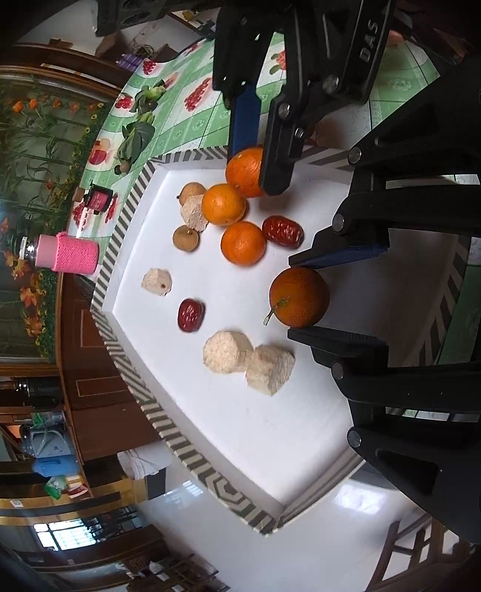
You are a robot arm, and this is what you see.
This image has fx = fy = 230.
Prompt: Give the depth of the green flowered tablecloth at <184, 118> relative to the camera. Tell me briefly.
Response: Maybe 26.8 centimeters.

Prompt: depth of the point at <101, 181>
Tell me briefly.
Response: Its depth is about 48.3 centimeters.

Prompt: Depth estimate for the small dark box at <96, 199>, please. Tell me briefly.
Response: That's 39.4 centimeters.

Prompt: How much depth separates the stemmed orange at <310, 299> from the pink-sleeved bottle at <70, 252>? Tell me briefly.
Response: 26.3 centimeters behind.

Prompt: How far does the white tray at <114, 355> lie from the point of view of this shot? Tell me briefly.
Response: Maybe 20.9 centimeters.

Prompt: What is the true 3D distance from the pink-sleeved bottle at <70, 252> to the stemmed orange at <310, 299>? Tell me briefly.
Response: 47.4 centimeters or so.

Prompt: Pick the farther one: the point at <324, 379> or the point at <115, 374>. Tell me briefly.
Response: The point at <115, 374>, by depth.

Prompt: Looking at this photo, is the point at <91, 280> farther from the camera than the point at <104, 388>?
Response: no

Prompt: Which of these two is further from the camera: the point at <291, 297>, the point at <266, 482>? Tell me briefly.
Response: The point at <266, 482>, by depth.

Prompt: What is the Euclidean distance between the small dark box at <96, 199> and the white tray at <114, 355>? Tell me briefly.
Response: approx 38.2 centimeters

